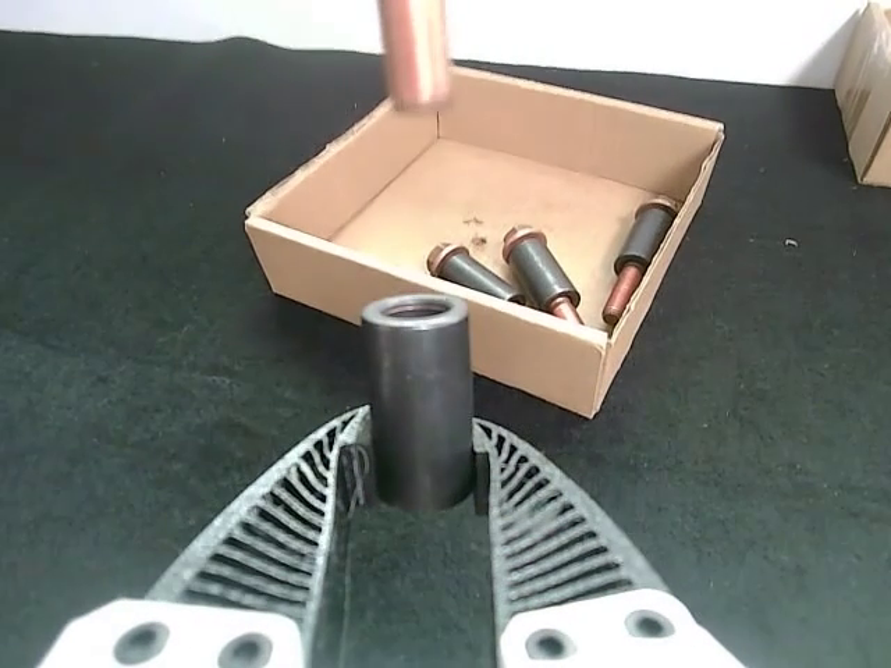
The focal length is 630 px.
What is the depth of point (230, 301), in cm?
30.3
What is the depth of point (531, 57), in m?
0.442
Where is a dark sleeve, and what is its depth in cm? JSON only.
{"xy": [416, 383], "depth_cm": 11.2}
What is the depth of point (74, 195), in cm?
38.1
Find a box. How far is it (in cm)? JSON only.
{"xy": [320, 279], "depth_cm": 26.5}
